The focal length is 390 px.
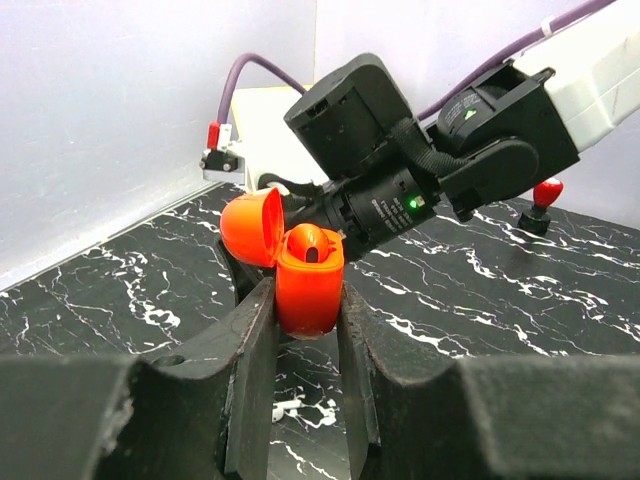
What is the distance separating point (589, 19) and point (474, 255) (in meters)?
0.339

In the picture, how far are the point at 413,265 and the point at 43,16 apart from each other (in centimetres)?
51.4

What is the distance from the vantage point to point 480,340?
39.9 centimetres

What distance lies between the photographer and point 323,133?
0.242 m

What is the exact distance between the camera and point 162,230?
21.96 inches

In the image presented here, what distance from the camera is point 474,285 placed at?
471mm

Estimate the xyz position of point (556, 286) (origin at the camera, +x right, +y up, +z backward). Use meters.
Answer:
(0.297, -0.053, -0.473)

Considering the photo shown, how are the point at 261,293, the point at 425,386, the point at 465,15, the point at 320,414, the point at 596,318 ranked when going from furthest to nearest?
the point at 465,15, the point at 596,318, the point at 320,414, the point at 261,293, the point at 425,386

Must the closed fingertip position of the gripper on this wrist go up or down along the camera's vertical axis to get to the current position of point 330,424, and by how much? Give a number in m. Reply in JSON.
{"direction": "down", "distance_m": 0.131}

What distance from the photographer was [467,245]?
54.2cm

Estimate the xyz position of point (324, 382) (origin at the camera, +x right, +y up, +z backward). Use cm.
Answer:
(1.1, -12.7, -35.5)

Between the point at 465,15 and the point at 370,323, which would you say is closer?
the point at 370,323

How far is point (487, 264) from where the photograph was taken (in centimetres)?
50.7

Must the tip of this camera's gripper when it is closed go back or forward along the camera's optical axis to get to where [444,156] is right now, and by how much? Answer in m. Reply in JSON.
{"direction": "forward", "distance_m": 0.088}

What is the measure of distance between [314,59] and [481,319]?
2.147 feet

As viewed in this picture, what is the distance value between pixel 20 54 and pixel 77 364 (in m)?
0.534

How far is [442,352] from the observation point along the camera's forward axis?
1.264 feet

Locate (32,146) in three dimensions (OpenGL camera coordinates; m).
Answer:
(-0.332, 0.114, -0.458)

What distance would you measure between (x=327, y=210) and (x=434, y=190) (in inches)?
2.96

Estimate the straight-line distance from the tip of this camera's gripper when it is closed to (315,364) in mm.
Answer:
241

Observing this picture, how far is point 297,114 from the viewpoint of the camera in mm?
239

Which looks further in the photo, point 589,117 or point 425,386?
point 589,117

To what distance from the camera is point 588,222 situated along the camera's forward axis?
23.71 inches

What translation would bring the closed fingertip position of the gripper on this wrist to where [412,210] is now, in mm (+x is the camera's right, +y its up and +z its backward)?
(69, 41, -115)

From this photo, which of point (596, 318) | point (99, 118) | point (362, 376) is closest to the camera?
point (362, 376)

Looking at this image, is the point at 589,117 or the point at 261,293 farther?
the point at 589,117

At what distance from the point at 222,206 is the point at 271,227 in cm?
51.8
